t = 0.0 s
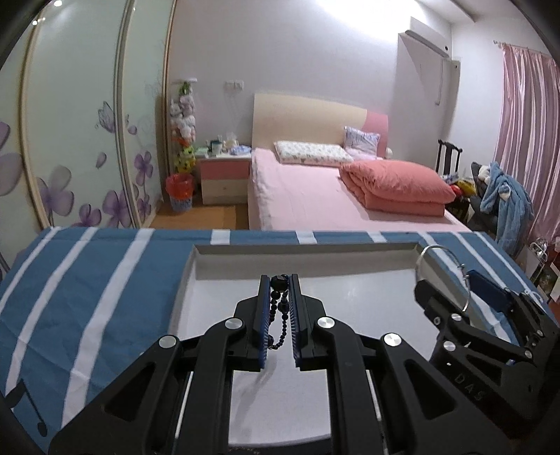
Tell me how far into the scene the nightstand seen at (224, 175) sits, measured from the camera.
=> 1.79m, roughly.
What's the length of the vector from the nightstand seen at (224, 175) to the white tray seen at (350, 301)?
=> roughly 1.75m
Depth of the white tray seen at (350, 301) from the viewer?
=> The white tray seen at (350, 301) sits about 0.23m away.
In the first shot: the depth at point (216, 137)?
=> Looks like 1.92m.
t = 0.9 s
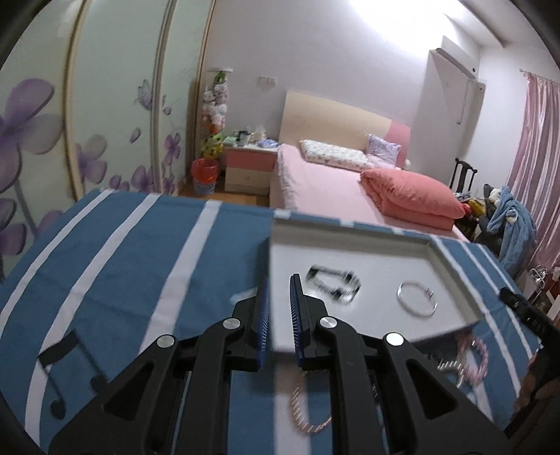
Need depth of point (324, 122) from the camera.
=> 1.94m, roughly.
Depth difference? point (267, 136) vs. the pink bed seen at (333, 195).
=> Point (267, 136) is farther by 0.79m.
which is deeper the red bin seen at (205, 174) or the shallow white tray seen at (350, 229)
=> It would be the red bin.
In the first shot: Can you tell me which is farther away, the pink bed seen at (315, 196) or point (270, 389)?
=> Farther: the pink bed seen at (315, 196)
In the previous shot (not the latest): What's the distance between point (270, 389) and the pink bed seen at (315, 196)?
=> Straight line: 1.14m.
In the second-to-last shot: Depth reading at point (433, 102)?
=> Depth: 1.92m.
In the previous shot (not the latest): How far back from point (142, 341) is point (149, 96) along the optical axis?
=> It's 1.13m farther away.
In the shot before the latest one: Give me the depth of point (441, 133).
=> Roughly 2.16m.
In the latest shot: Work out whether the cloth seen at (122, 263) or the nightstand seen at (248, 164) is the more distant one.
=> The farther one is the nightstand.
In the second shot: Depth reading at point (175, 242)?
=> 0.28m.
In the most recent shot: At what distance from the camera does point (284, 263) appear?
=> Its depth is about 0.29m.
